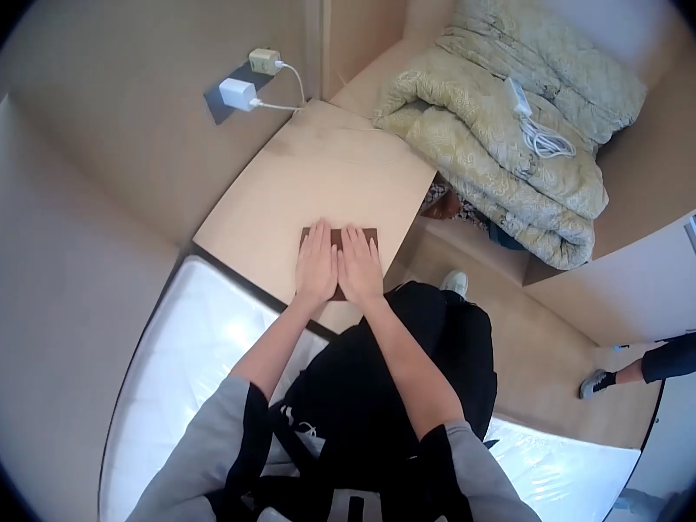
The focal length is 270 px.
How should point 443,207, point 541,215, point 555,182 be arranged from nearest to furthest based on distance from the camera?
point 555,182 → point 541,215 → point 443,207

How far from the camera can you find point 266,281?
517 mm

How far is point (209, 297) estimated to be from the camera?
1.608 feet

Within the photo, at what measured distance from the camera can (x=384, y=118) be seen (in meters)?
0.591

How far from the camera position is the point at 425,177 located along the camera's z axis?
59.2cm

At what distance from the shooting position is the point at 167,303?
18.58 inches

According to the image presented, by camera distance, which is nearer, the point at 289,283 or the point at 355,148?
the point at 289,283

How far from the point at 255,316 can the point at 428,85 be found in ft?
1.978

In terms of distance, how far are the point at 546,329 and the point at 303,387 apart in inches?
44.69

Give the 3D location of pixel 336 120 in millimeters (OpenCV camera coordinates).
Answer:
(-30, -364, 628)

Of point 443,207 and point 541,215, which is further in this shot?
point 443,207

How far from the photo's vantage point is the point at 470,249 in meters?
1.023

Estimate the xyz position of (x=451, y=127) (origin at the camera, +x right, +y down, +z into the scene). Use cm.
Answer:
(22.6, -29.2, 50.1)

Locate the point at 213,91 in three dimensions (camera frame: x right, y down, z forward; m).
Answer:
(-0.241, -0.300, 0.362)

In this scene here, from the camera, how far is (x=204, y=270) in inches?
20.26

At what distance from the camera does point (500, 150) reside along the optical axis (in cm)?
50.4

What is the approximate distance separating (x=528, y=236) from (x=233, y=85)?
76.2cm

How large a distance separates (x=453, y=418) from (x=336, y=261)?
0.344 m

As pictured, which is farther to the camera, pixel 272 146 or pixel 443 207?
pixel 443 207

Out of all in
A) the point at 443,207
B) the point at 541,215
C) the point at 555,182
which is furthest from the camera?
the point at 443,207

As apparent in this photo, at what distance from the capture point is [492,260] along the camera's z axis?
1014 mm

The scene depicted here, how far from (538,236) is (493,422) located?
1.596ft

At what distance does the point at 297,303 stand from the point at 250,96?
0.368m
